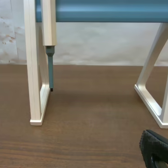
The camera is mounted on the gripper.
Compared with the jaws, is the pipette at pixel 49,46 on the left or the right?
Left.
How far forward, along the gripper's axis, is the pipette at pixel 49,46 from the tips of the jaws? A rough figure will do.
20 cm.
